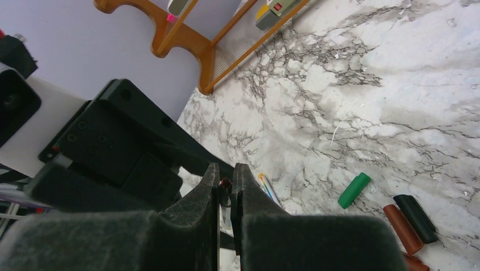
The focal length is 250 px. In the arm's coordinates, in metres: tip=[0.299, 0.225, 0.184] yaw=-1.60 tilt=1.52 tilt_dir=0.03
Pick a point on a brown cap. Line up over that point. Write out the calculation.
Brown cap: at (410, 240)
Where the gripper would land: (365, 219)
Gap right in the picture: about 0.036 m
Gap up in the picture: about -0.027 m
Picture right, in the arm's axes = (cos(yaw), sin(yaw)) = (cos(-1.60), sin(-1.60)) = (-0.029, -1.000)
Picture up, in the arm's axes = (-sin(yaw), cos(yaw)) = (1.000, -0.029)
Move = gap right * picture right + gap up * picture up = 0.036 * (-0.029, -1.000) + (-0.027) * (1.000, -0.029) = (-0.028, -0.035) m
New position = tip + move = (0.299, 0.225) + (-0.028, -0.035) = (0.271, 0.190) m
Distance to move = sqrt((-0.028)^2 + (-0.035)^2) = 0.045 m
Lined up before moving (within 0.02 m)? 0.045 >= 0.02, so no
